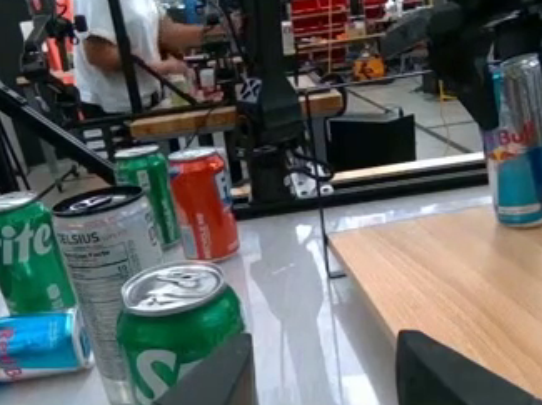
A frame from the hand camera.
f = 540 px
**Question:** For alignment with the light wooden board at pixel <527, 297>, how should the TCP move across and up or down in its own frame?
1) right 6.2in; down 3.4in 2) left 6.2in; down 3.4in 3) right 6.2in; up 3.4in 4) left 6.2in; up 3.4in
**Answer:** 1)

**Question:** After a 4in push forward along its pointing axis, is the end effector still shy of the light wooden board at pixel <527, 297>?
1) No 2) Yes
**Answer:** 2)

